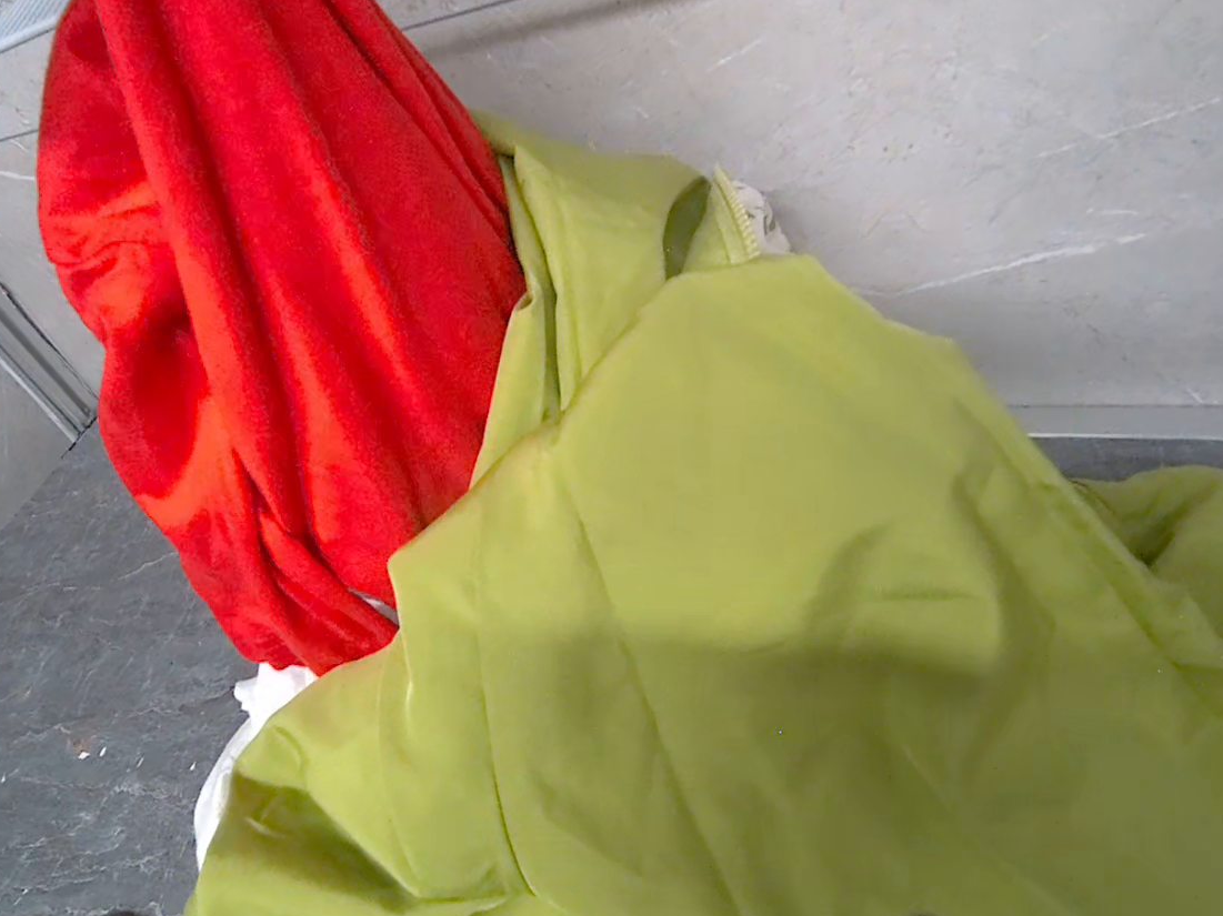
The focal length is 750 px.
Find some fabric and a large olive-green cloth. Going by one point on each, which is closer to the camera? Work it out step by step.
Fabric: pixel (271, 191), depth ~ 19.3 cm
Large olive-green cloth: pixel (515, 879), depth ~ 21.7 cm
Comparison: 19.3 < 21.7
Closer to the camera: fabric
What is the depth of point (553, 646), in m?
0.22
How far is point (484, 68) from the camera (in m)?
0.38
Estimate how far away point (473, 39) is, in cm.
37.3
